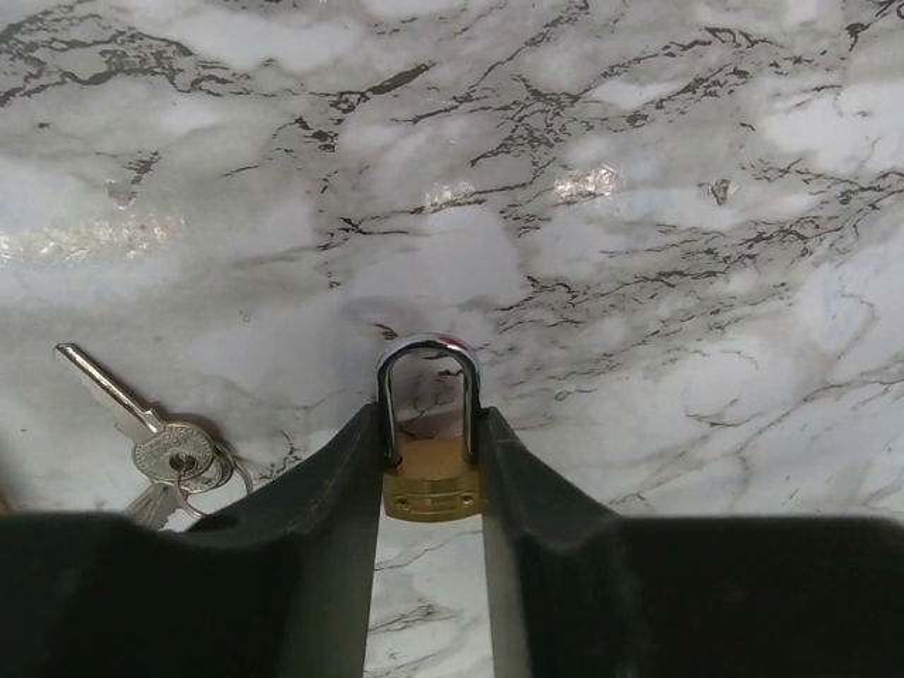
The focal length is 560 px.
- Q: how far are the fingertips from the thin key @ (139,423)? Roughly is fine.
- The fingertips are 3in from the thin key @ (139,423).
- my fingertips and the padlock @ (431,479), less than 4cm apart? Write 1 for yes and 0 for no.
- 1
